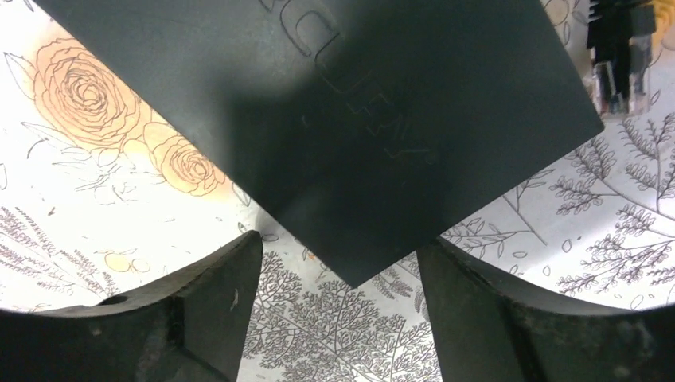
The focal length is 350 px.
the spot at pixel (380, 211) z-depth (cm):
11.5
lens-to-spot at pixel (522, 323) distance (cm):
6.4
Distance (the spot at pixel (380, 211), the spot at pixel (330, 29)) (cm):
5.7
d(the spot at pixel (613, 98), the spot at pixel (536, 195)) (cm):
5.1
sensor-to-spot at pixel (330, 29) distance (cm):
8.9
